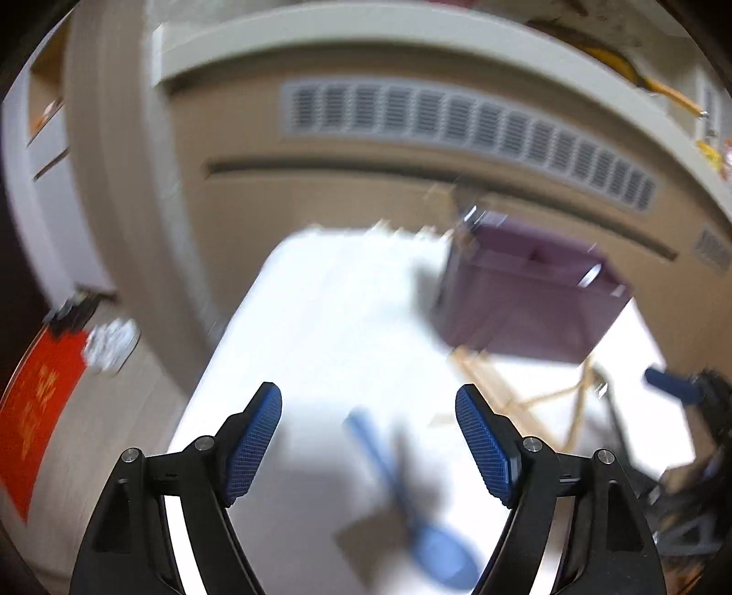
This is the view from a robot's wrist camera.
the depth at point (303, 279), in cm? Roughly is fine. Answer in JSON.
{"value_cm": 31}
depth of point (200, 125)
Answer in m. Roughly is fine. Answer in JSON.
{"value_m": 0.29}
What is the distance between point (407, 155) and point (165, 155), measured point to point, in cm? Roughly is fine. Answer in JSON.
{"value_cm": 36}
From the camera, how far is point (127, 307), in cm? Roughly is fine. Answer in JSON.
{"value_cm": 39}
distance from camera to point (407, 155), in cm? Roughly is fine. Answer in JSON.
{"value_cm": 31}
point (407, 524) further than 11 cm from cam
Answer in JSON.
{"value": true}
